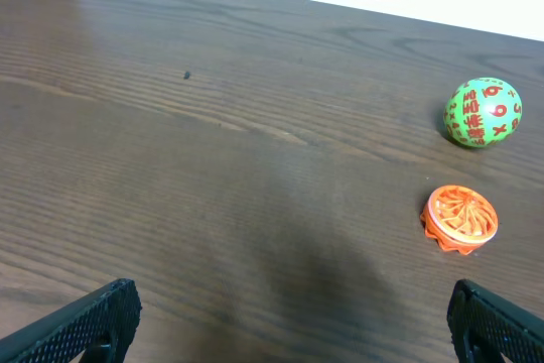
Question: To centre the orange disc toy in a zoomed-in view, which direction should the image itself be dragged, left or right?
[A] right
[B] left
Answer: [B]

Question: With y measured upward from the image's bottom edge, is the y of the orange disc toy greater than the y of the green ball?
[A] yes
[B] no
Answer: [B]

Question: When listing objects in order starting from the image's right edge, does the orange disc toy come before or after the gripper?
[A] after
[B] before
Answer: [B]

